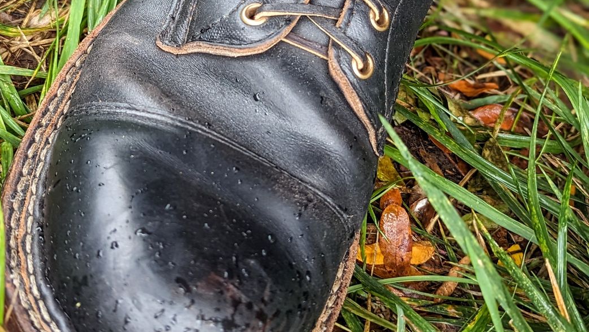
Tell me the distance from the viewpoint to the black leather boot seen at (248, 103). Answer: 38.3 cm.
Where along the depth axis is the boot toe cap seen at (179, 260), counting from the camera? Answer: 35.4 cm.
